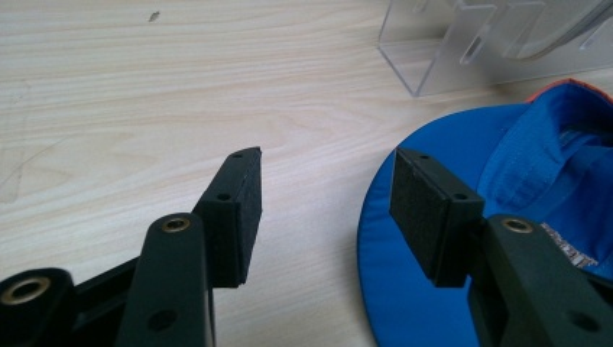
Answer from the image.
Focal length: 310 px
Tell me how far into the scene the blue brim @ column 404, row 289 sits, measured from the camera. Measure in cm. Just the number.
14.7
